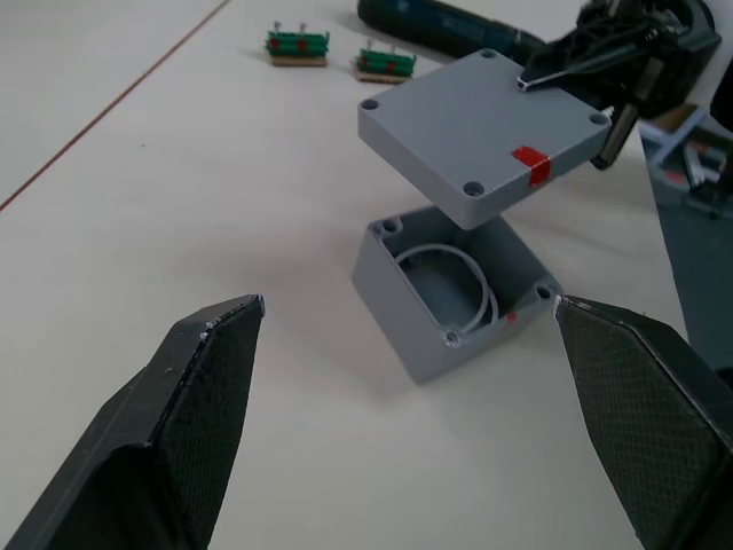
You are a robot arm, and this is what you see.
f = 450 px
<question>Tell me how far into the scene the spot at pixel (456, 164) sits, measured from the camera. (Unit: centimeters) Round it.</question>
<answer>Relative to the camera, the spot at pixel (456, 164) sits at a depth of 16 centimeters.</answer>
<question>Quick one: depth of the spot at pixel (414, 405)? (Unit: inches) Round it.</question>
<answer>The spot at pixel (414, 405) has a depth from the camera of 8 inches.</answer>
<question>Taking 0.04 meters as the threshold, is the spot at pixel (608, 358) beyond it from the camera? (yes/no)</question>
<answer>Yes.</answer>
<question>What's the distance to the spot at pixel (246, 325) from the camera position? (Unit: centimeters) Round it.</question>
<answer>The camera sees the spot at pixel (246, 325) at a depth of 9 centimeters.</answer>
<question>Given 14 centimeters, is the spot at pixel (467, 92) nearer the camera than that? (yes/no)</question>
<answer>No.</answer>
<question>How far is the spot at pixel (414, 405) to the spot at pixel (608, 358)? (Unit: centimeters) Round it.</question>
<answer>The spot at pixel (608, 358) lies at a distance from the spot at pixel (414, 405) of about 14 centimeters.</answer>
